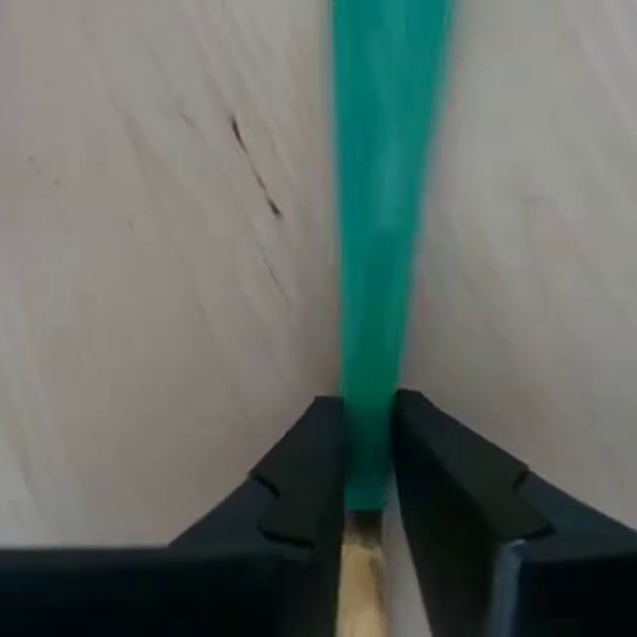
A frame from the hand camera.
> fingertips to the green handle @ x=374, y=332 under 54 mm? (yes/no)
Yes
